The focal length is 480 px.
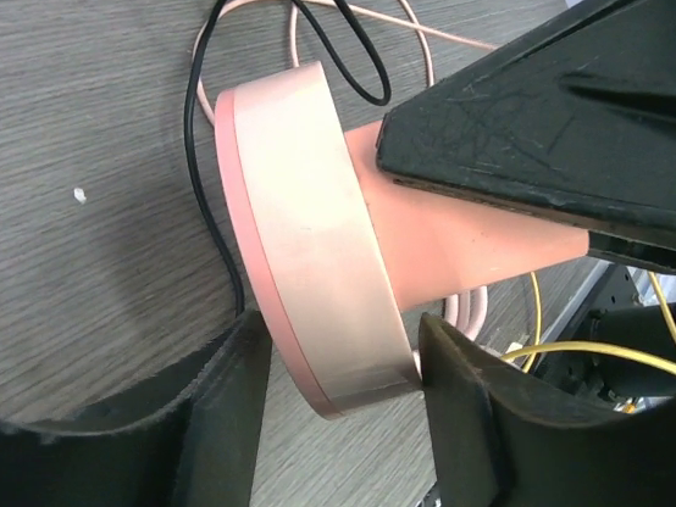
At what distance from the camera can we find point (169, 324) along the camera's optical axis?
0.176 m

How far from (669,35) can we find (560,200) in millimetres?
35

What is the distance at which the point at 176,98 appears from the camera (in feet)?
0.660

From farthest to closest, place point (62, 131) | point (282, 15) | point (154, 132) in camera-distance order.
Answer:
point (282, 15) > point (154, 132) > point (62, 131)

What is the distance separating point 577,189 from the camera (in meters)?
0.084

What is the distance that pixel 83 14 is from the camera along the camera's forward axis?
0.187 m

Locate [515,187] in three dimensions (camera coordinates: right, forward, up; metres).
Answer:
(0.032, 0.086, 0.012)

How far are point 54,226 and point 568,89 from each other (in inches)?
6.21

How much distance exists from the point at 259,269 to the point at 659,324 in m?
0.304

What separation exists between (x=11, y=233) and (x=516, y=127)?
0.153 m

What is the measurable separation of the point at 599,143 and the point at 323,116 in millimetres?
53

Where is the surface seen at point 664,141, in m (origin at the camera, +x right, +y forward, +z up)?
(0.058, 0.082, 0.020)

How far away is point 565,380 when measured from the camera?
310mm

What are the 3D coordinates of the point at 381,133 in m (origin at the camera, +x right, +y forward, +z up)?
(0.009, 0.094, 0.023)

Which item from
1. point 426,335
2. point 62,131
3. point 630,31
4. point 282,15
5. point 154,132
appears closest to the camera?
point 630,31

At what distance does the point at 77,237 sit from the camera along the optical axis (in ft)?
0.544

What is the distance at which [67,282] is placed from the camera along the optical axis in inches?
6.32

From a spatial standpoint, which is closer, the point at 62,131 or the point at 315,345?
the point at 315,345

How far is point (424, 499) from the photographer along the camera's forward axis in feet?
0.744

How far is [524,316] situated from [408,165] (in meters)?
0.255

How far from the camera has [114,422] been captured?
70 millimetres

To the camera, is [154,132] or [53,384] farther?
[154,132]

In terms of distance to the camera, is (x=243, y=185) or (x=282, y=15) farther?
(x=282, y=15)
